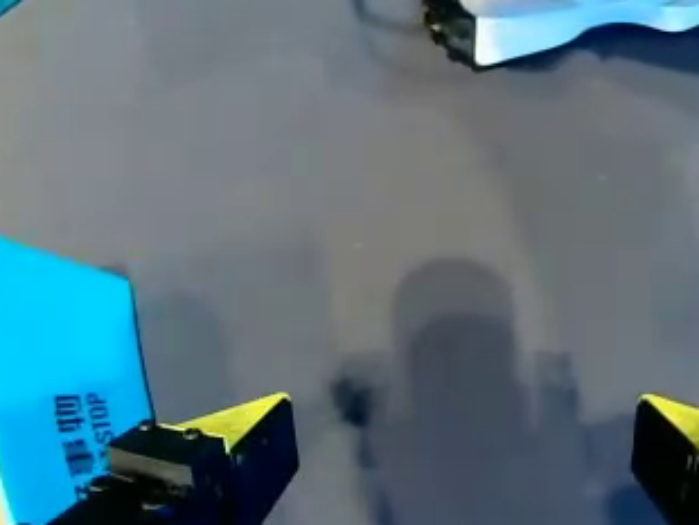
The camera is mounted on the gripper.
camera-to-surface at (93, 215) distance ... 33.7 cm
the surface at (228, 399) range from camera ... 28.6 cm
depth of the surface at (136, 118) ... 34.5 cm
